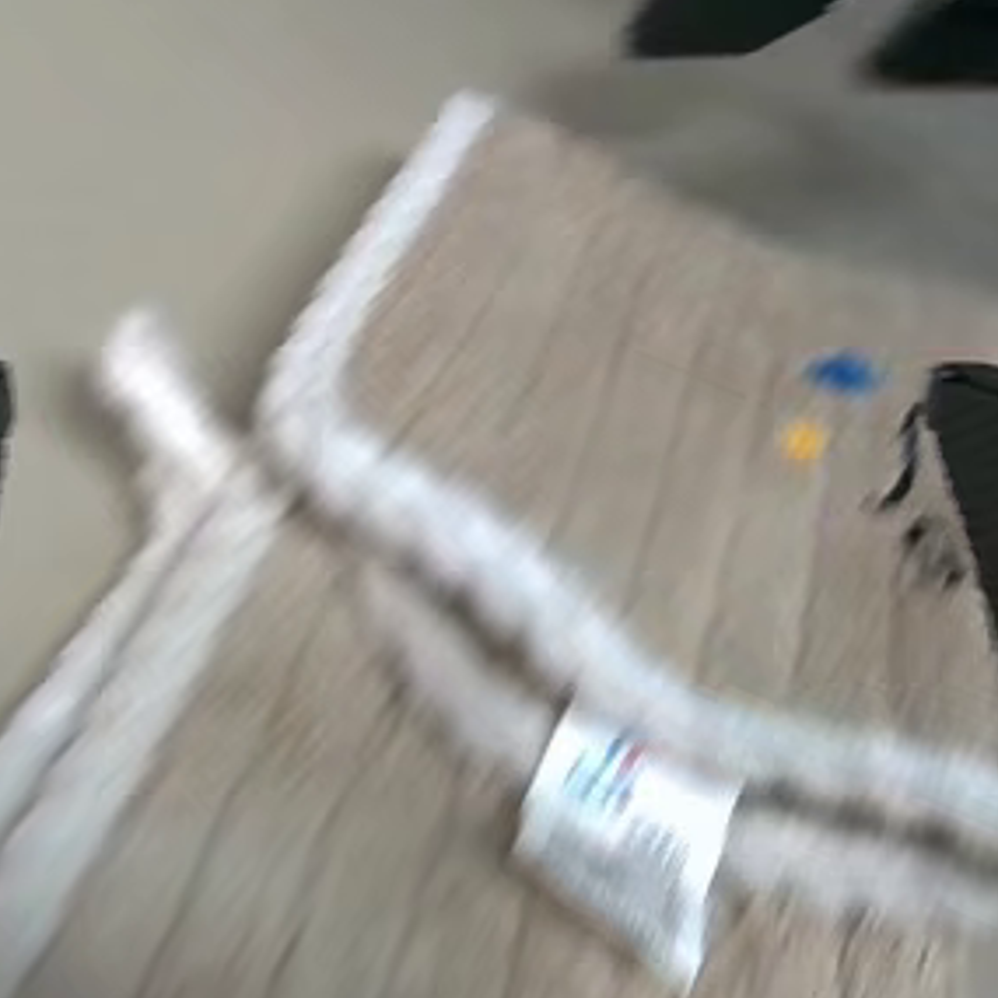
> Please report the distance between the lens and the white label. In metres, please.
I'd estimate 0.169 m.
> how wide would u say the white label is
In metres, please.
Just about 0.024 m.
